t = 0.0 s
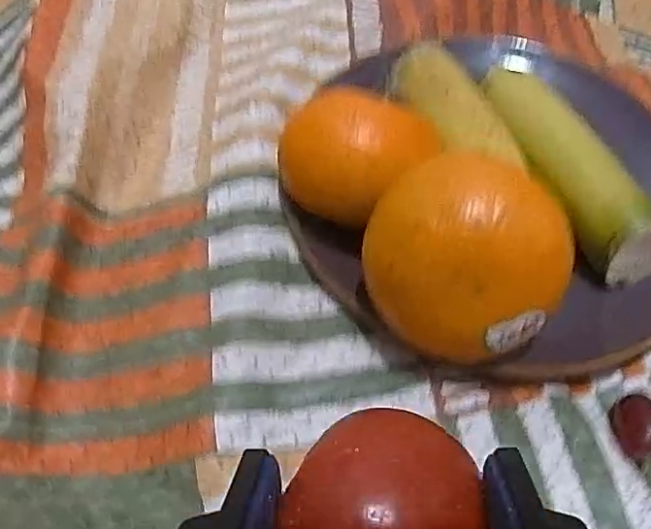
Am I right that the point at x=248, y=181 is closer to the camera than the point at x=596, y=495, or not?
No

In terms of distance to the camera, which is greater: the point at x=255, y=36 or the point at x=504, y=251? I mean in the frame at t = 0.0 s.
The point at x=255, y=36

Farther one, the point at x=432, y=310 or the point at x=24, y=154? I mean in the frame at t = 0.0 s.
The point at x=24, y=154

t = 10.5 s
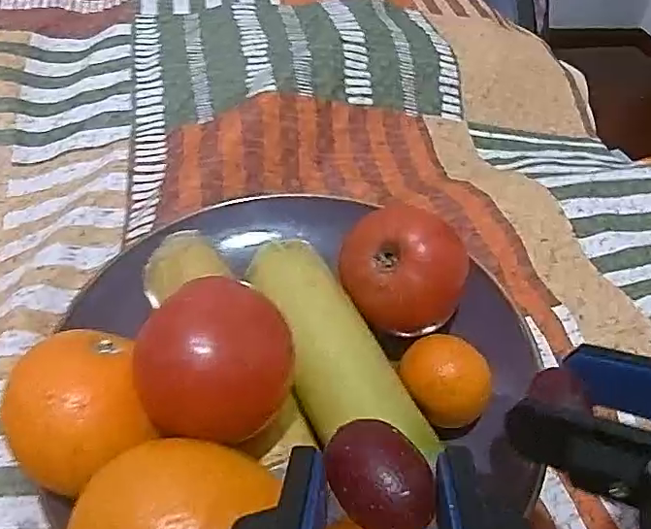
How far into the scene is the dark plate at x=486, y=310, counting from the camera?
23.2cm

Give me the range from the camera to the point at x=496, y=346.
22.2cm

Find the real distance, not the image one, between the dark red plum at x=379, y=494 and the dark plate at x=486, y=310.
13.8cm

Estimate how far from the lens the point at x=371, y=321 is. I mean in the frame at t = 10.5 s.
21.7cm

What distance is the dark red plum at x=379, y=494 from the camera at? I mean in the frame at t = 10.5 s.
10.7cm

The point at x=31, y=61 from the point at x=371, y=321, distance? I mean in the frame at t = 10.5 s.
29.5cm

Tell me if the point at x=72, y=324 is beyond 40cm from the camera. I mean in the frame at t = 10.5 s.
No

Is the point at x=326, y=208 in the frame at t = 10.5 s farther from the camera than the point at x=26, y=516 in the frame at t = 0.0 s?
Yes

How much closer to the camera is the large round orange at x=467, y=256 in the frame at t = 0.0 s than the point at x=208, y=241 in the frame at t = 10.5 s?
6.8cm

